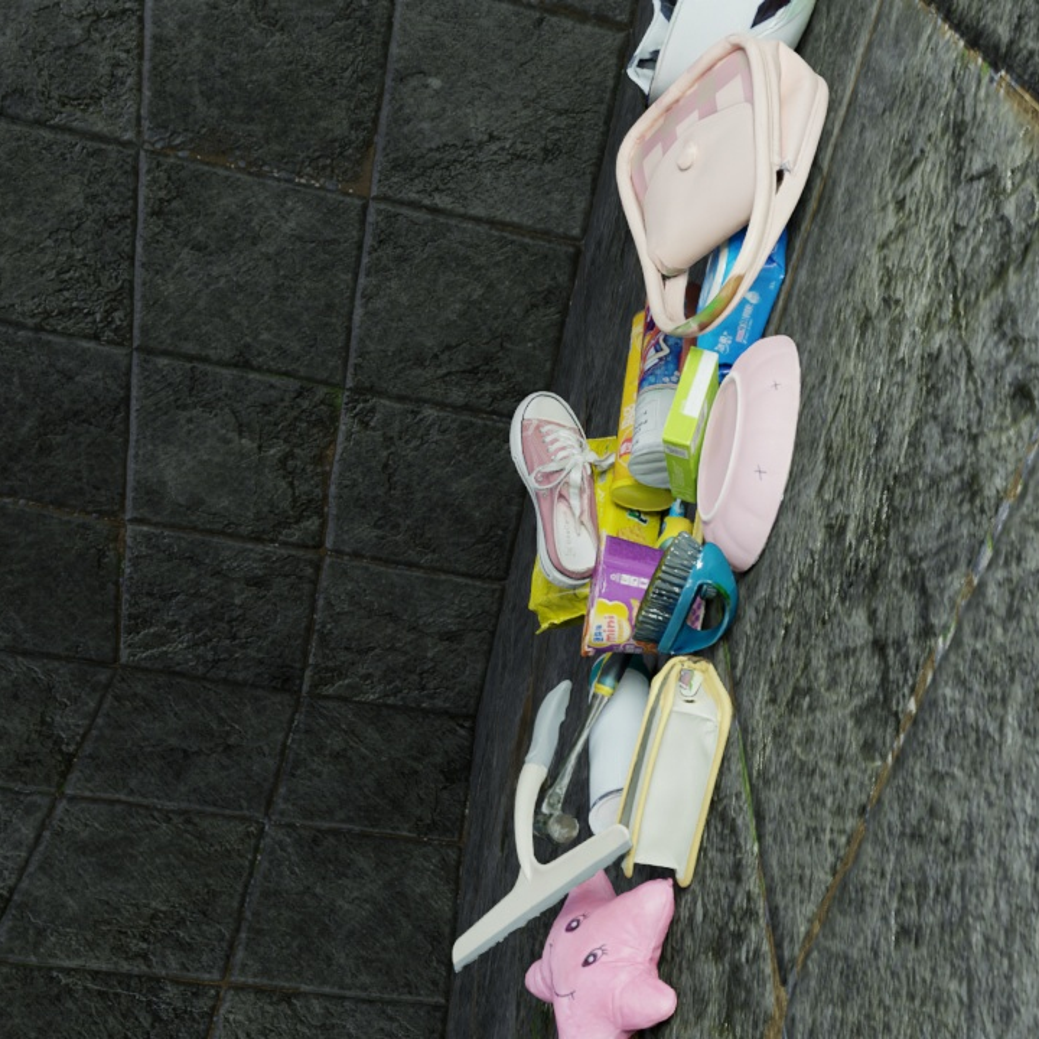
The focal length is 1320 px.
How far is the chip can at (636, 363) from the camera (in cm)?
142.5
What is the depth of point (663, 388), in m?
1.31
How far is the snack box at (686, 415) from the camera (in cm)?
113.8
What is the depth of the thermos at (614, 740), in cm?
126.8
